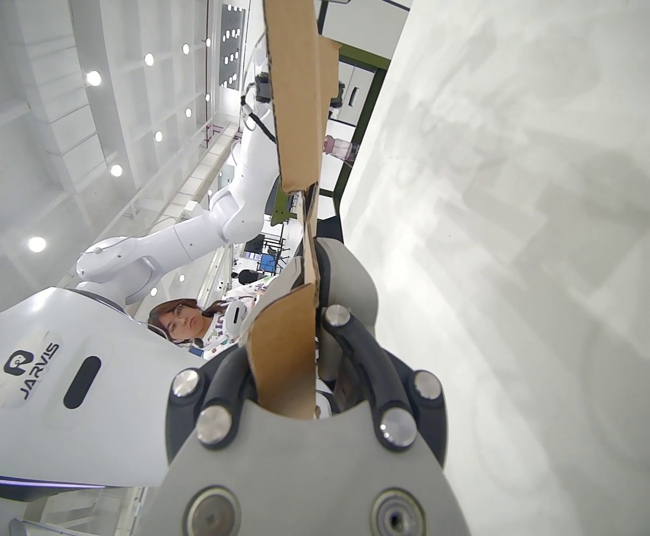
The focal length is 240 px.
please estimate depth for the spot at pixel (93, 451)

0.28 meters

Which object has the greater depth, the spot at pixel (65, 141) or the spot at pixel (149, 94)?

The spot at pixel (149, 94)

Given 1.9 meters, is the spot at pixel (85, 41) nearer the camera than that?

No

